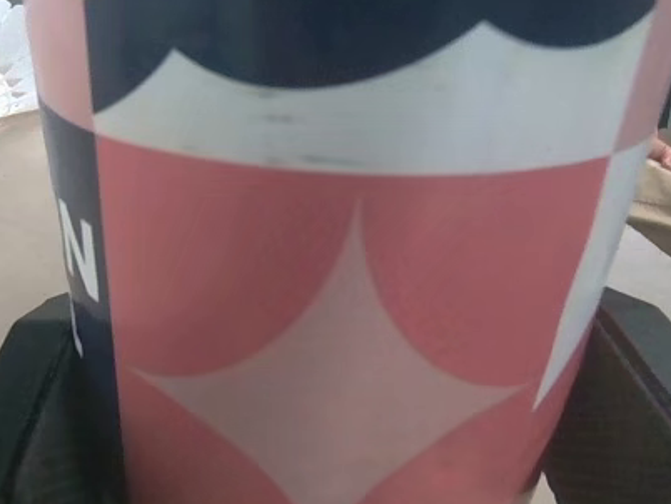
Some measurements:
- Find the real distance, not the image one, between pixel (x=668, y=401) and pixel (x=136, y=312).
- 50 mm.
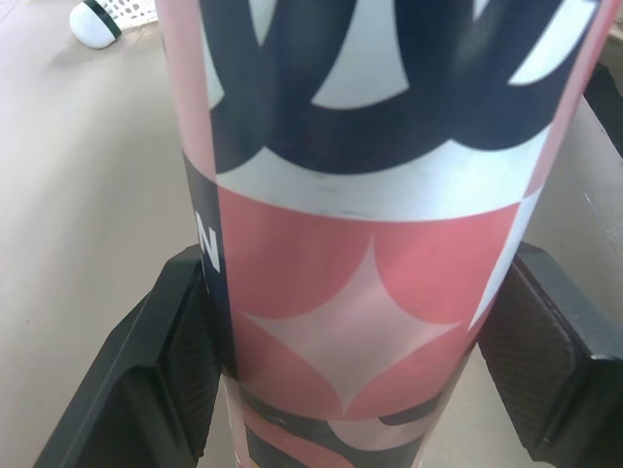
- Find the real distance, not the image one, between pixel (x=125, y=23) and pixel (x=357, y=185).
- 256 mm.
